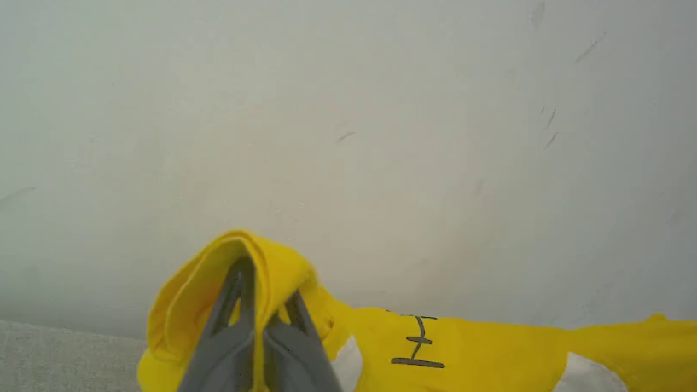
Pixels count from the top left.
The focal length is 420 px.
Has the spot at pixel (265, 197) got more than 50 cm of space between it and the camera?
no

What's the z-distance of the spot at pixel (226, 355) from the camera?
7.0 cm

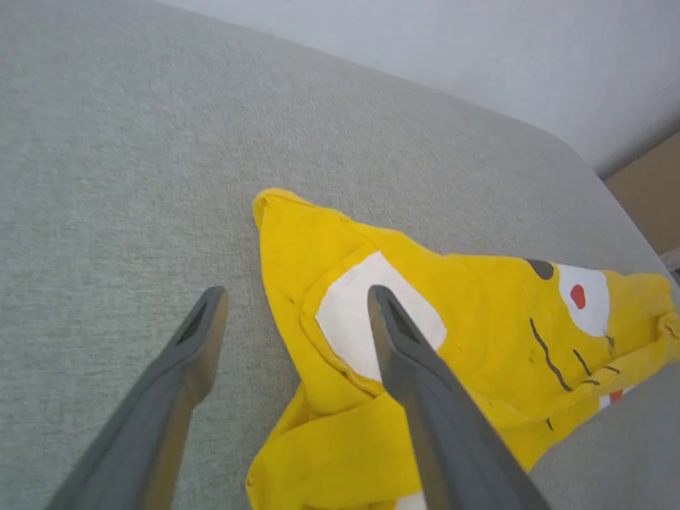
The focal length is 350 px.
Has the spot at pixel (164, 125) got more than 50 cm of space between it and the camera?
no

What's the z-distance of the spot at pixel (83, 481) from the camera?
4.8 cm

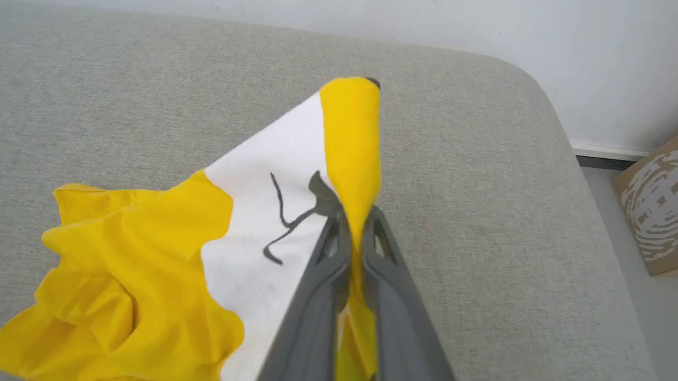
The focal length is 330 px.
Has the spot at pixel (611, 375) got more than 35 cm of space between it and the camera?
no

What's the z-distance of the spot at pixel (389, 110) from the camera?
31.3 cm

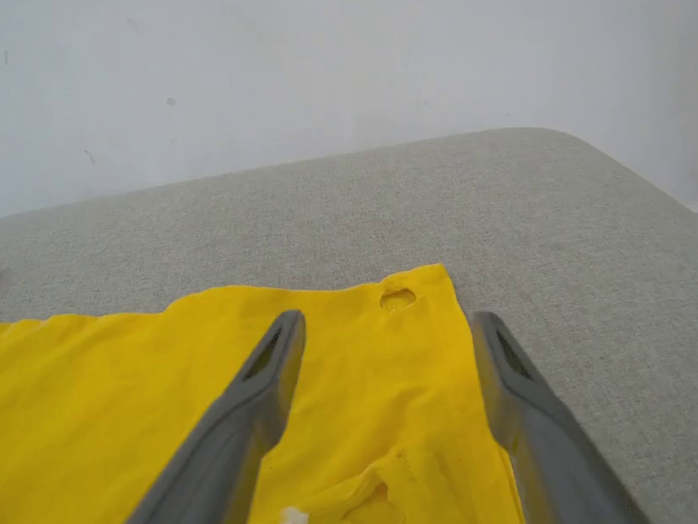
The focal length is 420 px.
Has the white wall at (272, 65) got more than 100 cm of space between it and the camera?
no

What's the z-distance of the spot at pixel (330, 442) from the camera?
18.3 cm

